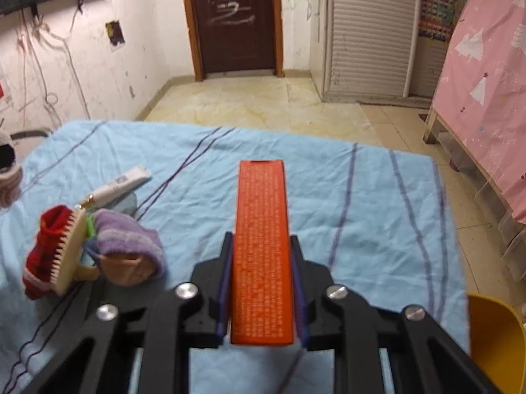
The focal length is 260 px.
[INFO] the light blue sheet at (378, 202) vs the orange box at (261, 263) nearer: the orange box
[INFO] the orange box at (261, 263) aperture needed: 2.3 centimeters
